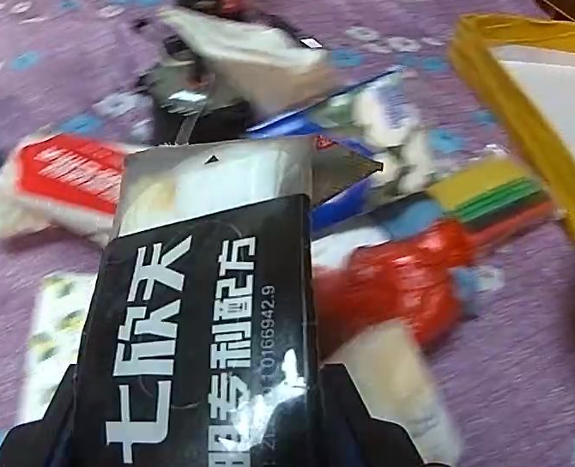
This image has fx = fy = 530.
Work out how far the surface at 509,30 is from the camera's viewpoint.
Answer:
40.9 cm
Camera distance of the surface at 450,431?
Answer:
18.6 cm
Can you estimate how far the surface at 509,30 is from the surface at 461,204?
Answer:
23.6 cm
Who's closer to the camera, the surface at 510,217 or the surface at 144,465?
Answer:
the surface at 144,465
